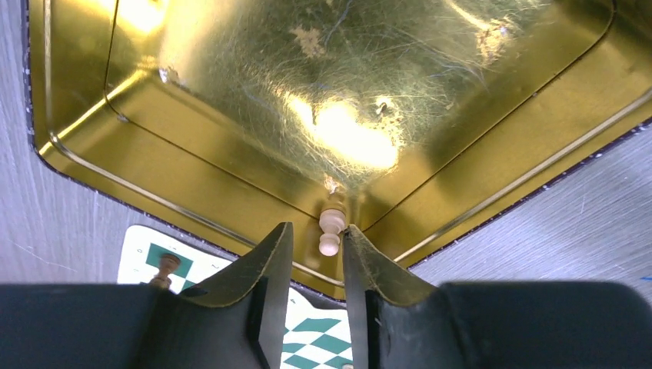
Q: nearer the camera? pixel 300,51 or pixel 233,290
A) pixel 300,51
B) pixel 233,290
A: B)
Q: Can you tell how far pixel 344,347 is from the camera?
A) 74.8 cm
B) 35.2 cm
C) 158.9 cm
D) 337.6 cm
A: B)
Q: How far away does pixel 229,200 sit from the point where this was shot?
A) 29.4 cm
B) 17.2 cm
A: B)
Q: Tell me the depth offset from pixel 372,277 to pixel 195,17.
A) 5.9 cm
B) 17.2 cm
C) 29.2 cm
D) 10.1 cm
A: A)
